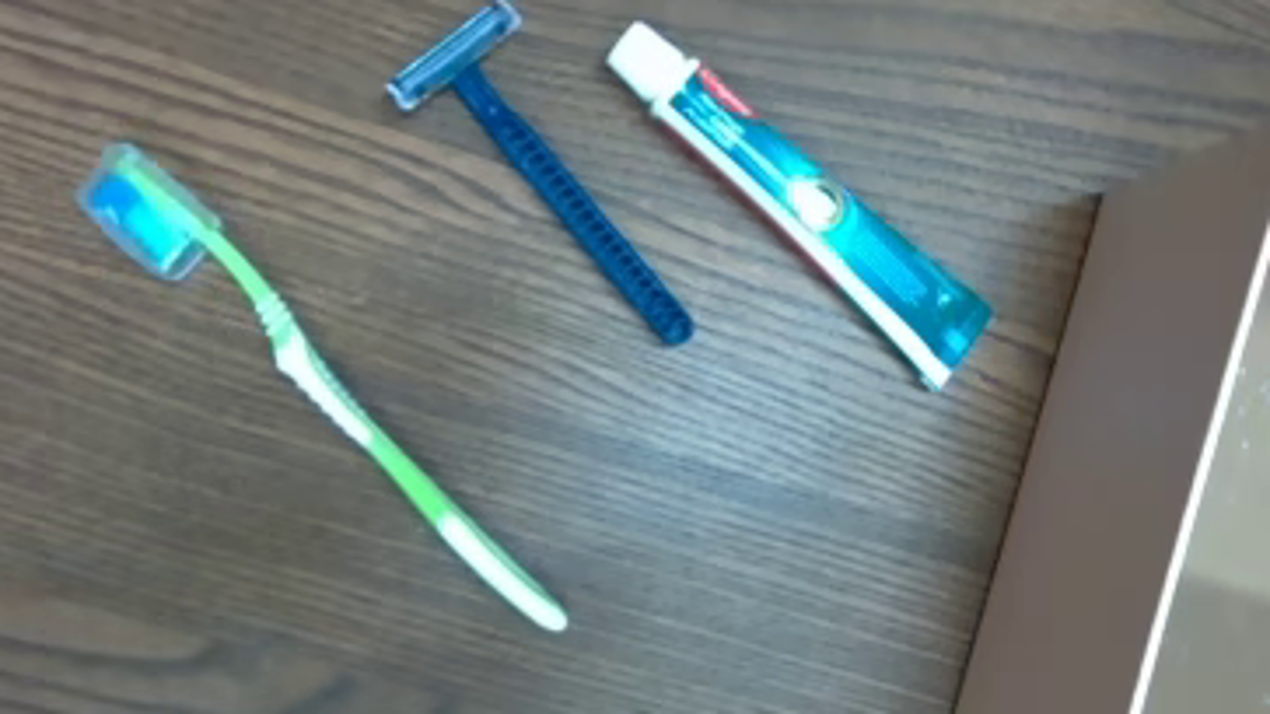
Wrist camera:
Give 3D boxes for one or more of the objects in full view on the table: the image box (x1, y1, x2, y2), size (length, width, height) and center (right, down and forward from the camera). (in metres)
blue razor: [388, 0, 693, 346], [0.111, 0.042, 0.018], [-0.017, -0.053, 0.351] m
toothpaste tube: [609, 24, 990, 388], [0.141, 0.028, 0.022], [0.051, -0.048, 0.355] m

